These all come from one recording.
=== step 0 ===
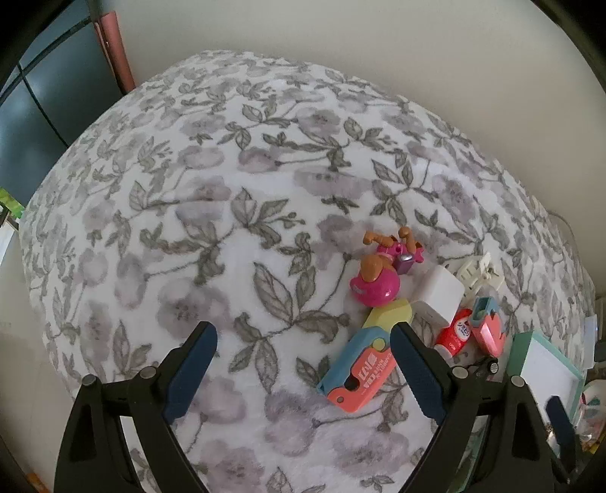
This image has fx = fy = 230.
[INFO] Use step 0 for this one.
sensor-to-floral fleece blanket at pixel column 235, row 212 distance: 22.1 centimeters
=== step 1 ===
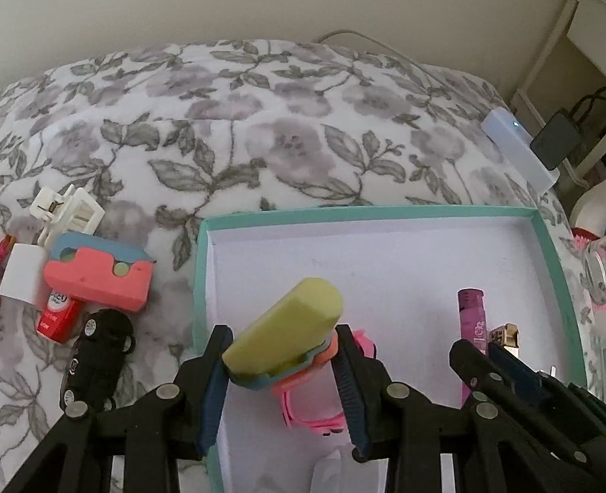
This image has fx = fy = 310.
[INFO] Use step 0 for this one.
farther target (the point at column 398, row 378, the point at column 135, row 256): the point at column 135, row 256
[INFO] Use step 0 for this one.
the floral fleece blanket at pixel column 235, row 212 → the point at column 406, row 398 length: 24.1 centimeters
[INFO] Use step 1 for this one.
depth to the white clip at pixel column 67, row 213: 16.3 centimeters
